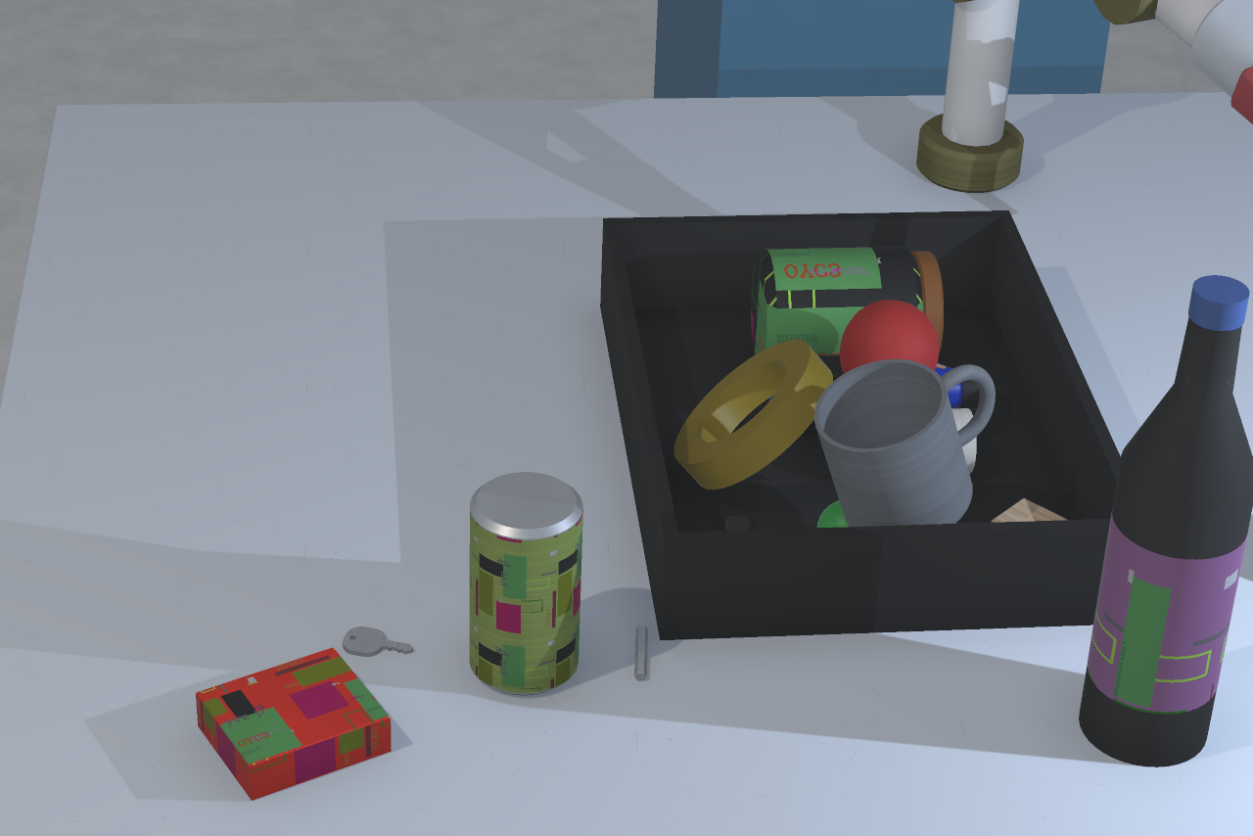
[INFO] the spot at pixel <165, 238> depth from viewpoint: 2.05 m
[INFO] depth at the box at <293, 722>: 1.53 m
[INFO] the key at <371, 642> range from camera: 1.63 m
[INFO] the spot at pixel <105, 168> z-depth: 2.14 m
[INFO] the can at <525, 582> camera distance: 1.55 m
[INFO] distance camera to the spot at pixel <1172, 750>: 1.56 m
